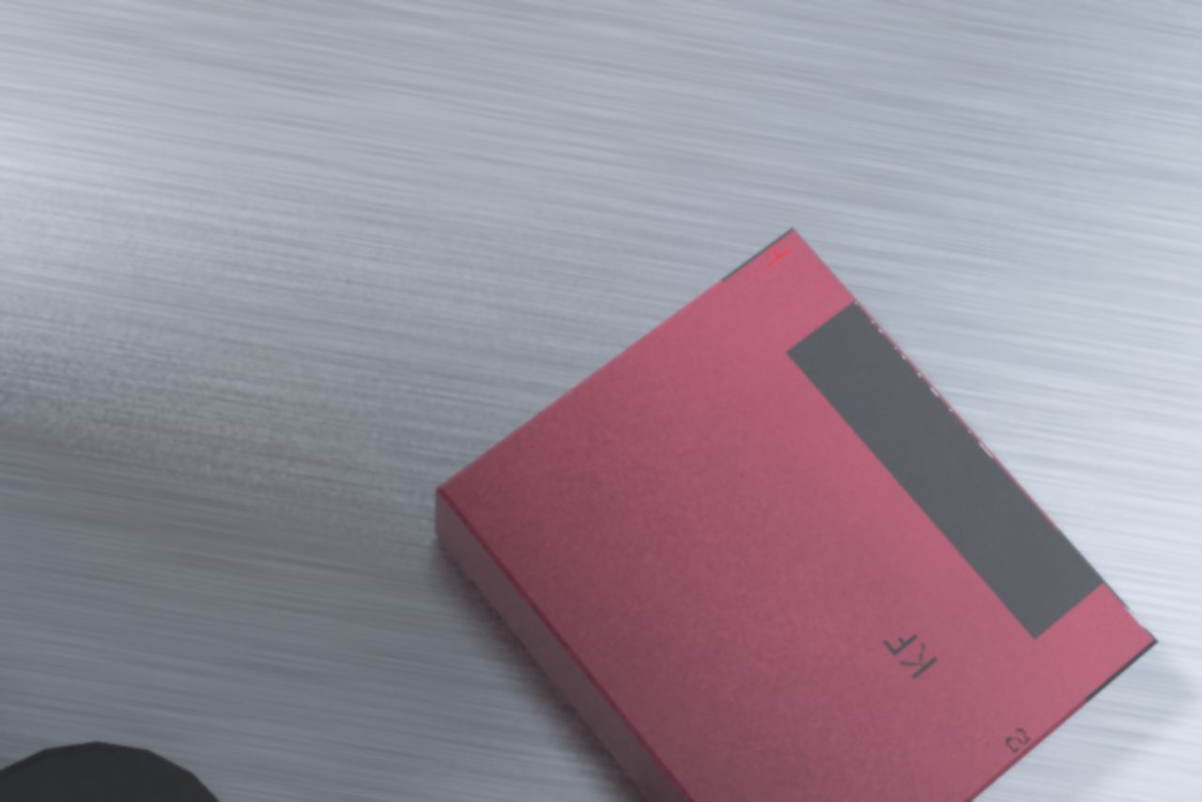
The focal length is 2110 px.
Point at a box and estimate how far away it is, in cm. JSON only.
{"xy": [785, 560], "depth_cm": 32.6}
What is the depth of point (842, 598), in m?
0.325
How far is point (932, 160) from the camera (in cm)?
38.1
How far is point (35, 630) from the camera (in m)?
0.340
